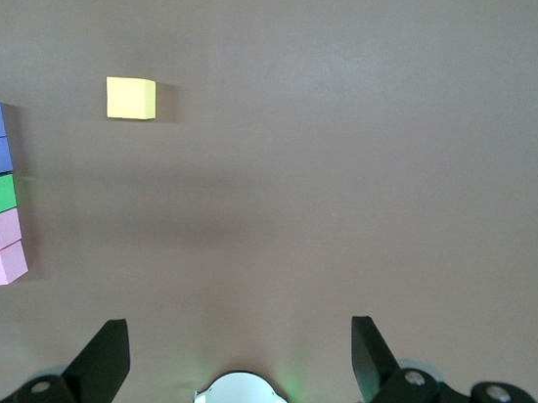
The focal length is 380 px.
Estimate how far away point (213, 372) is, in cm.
75.8
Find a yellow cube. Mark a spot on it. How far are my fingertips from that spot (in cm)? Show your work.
Where the fingertips would meet: pixel (240, 324), depth ≈ 16.4 cm
Yellow cube: pixel (131, 97), depth ≈ 59.3 cm
Forward = object depth - fingertip depth = 59.3 - 16.4 = 42.9 cm
Right of the fingertips ≈ -19.9 cm
Down from the fingertips ≈ -20.0 cm
Total distance = √(forward² + right² + down²) = √(42.9² + (-19.9)² + (-20.0)²) = 51.3 cm
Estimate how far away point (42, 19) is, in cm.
62.8
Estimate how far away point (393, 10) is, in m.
0.622
